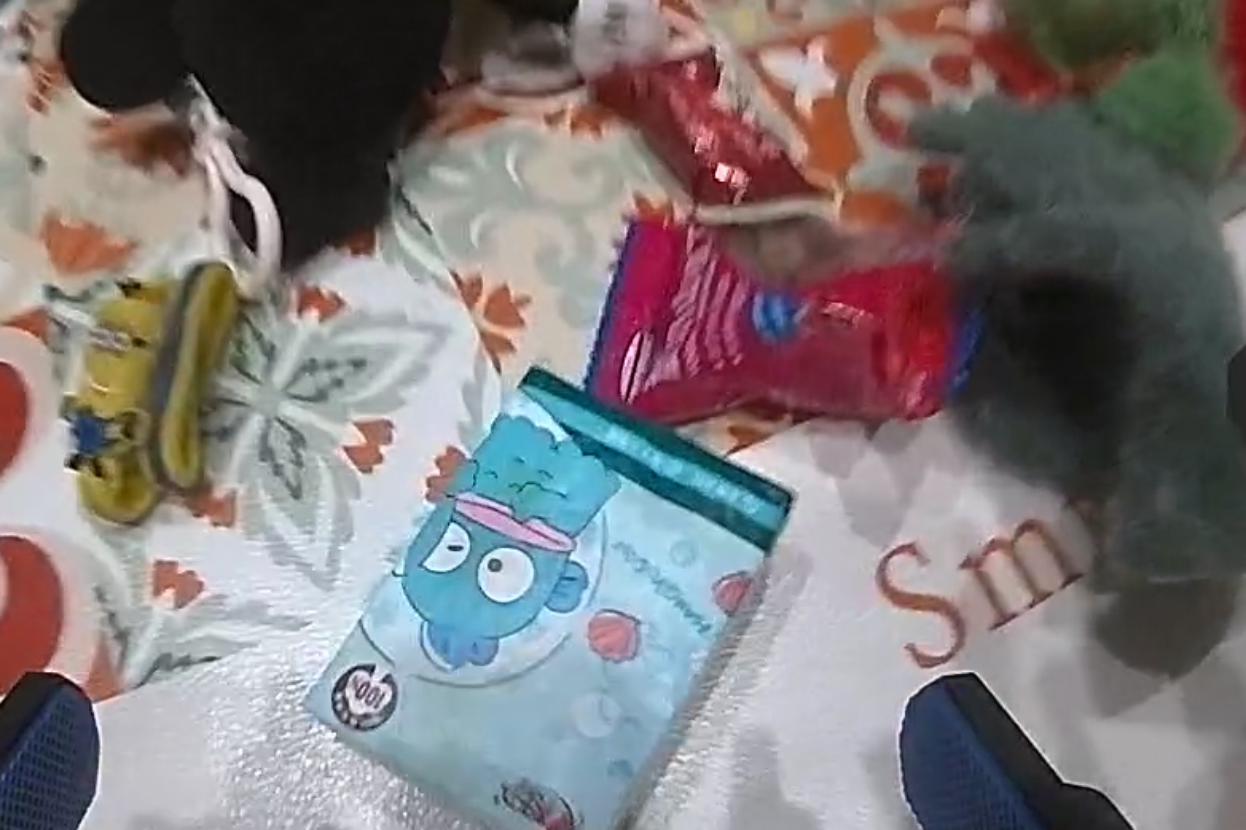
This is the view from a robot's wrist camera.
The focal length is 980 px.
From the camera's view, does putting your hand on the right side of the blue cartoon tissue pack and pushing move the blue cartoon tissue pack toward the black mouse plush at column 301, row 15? Yes.
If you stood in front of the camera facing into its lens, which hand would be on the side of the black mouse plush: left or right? Right.
